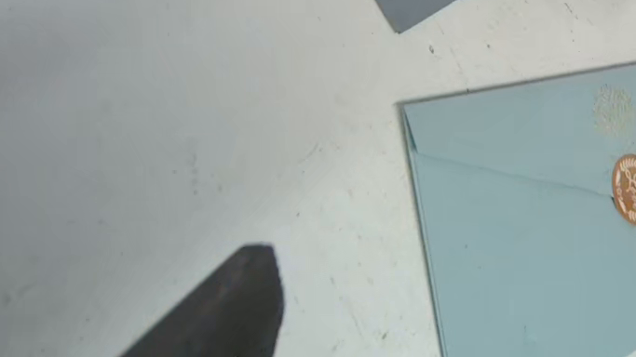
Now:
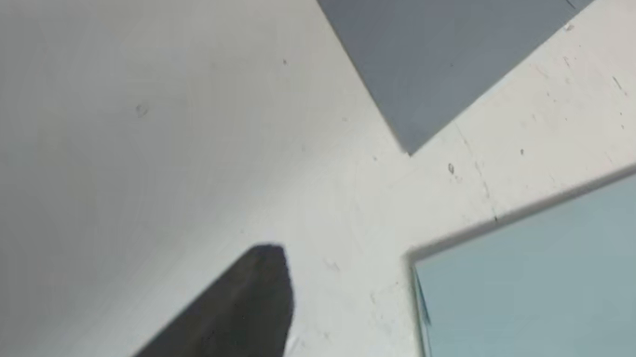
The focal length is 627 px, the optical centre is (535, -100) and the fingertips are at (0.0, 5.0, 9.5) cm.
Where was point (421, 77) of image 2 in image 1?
out of view
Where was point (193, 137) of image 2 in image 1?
[238, 0]
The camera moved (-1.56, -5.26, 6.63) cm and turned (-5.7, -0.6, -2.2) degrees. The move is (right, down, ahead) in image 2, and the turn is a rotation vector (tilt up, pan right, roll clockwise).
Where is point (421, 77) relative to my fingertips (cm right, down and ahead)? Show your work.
In image 1: out of view, so can't triangulate
Depth ≈ 21.4 cm
Right of the camera ≈ -3.9 cm
Down from the camera ≈ 5.7 cm
From the fingertips = (right, down, depth) − fingertips = (-3.9, 5.7, 21.4) − (0.0, 5.0, 9.5) = (-3.9, 0.7, 11.9) cm
Between the fingers? no
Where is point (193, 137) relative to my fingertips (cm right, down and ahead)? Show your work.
In image 1: (238, 0)
Lens distortion: small
Without the rotation = (238, 0) rotated by (5.7, 0.6, 2.2) degrees = (247, -75)
Shift in y = -75 − 137 = -212 px
Pixels from centre = -75 − (-100) = 25 px
Depth = (focal length × move down − pixels from centre × move ahead) / shift = (627 × (-5.26) − 25 × 6.63) / (-212) = (-3298.02 − 165.75) / (-212) = -3463.77 / (-212) = 16.3 cm
Right of the camera ≈ -9.0 cm
Down from the camera ≈ 5.8 cm
From the fingertips = (right, down, depth) − fingertips = (-9.0, 5.8, 16.3) − (0.0, 5.0, 9.5) = (-9.0, 0.8, 6.8) cm
Between the fingers? no
